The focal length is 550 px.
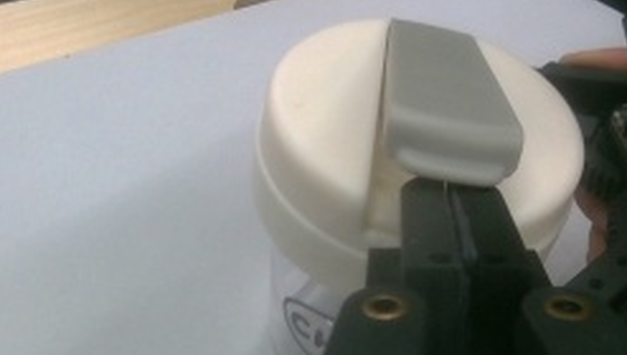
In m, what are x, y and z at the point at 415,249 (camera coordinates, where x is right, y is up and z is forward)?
(0.015, -0.011, 0.079)

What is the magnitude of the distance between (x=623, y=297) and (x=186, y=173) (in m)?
0.204

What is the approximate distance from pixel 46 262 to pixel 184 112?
10.5cm

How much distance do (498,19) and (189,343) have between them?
0.341 m

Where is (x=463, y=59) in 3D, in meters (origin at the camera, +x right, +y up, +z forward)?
(0.035, 0.027, 0.124)

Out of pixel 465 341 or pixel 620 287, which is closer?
pixel 465 341

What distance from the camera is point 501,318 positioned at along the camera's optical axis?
76 mm

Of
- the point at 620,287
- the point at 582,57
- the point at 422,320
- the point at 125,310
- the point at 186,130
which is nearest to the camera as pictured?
the point at 422,320

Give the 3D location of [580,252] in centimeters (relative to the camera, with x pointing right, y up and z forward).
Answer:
(13.3, -3.7, 25.9)

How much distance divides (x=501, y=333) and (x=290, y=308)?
0.301 ft

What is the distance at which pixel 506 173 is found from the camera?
90 mm

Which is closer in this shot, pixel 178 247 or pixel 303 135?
pixel 303 135

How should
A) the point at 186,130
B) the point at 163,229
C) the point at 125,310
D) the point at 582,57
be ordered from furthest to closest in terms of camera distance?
the point at 186,130 > the point at 163,229 > the point at 125,310 > the point at 582,57

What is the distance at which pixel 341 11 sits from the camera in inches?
15.73

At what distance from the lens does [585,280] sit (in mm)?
121

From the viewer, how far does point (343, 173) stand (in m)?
0.106

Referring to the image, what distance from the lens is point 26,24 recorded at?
0.386m

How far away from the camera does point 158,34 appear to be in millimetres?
351

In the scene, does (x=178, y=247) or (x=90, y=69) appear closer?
(x=178, y=247)

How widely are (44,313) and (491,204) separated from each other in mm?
186

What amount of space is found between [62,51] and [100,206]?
159 millimetres

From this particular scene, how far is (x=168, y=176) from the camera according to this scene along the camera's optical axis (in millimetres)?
269

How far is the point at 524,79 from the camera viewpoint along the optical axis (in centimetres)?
13.8
